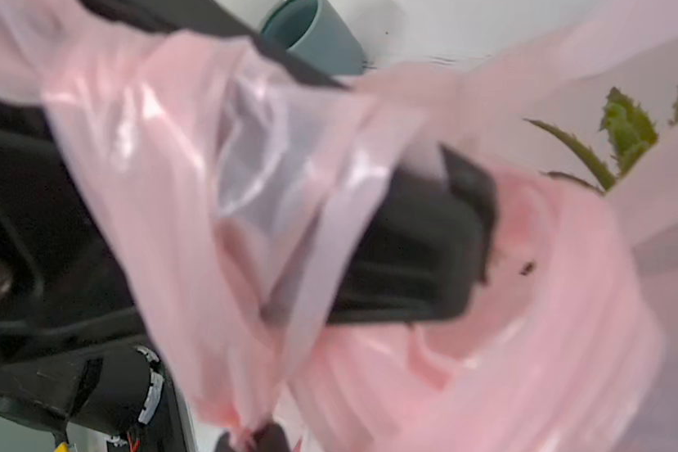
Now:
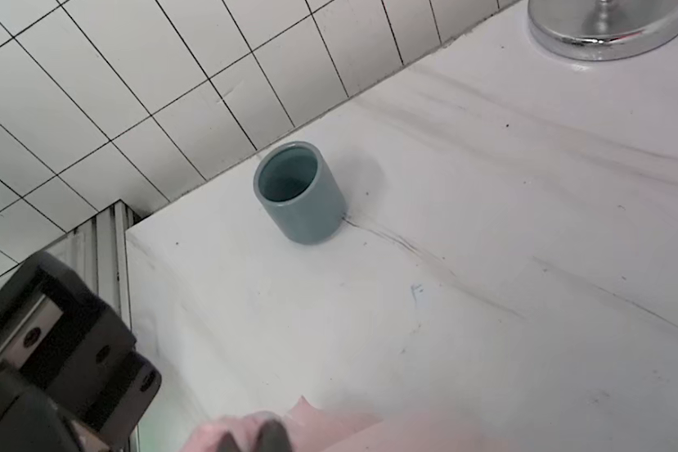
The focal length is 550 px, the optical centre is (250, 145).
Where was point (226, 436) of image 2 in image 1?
moved
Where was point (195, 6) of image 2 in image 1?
out of view
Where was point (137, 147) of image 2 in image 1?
hidden
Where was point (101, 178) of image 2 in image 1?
hidden
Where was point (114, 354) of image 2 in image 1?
moved
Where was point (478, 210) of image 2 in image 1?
out of view
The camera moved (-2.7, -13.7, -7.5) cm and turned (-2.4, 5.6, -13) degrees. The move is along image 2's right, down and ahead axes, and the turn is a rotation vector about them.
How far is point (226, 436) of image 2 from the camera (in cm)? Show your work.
Same point in image 1: it moved, so can't triangulate
Estimated depth: about 9.1 cm
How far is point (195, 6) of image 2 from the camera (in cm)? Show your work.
Same point in image 1: out of view, so can't triangulate
Estimated depth: about 60.1 cm
